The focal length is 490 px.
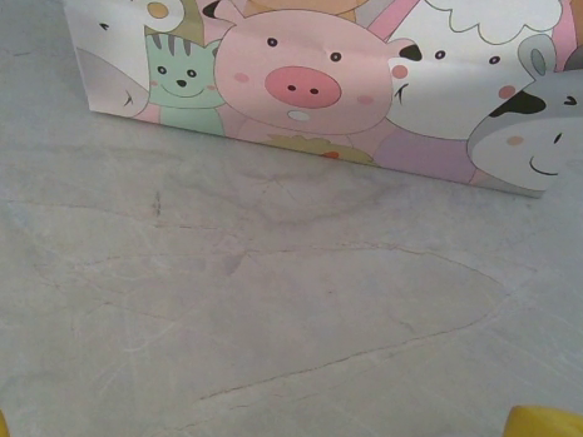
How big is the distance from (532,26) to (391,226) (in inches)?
3.25

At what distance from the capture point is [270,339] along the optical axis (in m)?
0.16

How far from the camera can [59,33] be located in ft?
0.90

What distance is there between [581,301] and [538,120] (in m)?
0.07

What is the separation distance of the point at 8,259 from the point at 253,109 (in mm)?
113

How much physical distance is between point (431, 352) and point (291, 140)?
0.11 m

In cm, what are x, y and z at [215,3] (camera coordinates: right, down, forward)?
(-2.7, -7.5, 17.5)

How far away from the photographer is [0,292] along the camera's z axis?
162mm

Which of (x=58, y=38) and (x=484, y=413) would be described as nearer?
(x=484, y=413)

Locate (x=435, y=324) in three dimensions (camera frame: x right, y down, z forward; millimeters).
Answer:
(50, 37, 174)

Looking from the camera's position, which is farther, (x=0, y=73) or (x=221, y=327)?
(x=0, y=73)

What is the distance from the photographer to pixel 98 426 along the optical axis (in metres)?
0.14

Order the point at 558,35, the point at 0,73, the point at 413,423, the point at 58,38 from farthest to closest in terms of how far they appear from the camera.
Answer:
the point at 58,38
the point at 0,73
the point at 558,35
the point at 413,423

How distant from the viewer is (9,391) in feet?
0.46

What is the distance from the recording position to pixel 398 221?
0.674 feet

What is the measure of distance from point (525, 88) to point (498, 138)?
0.02m

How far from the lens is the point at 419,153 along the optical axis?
0.702 ft

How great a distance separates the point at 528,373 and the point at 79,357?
0.15 m

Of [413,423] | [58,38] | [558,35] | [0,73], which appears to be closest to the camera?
[413,423]

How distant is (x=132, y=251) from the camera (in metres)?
0.18

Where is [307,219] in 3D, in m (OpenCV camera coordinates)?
(0.006, 0.001, 0.200)

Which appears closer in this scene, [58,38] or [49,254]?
[49,254]

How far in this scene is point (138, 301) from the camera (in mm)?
167
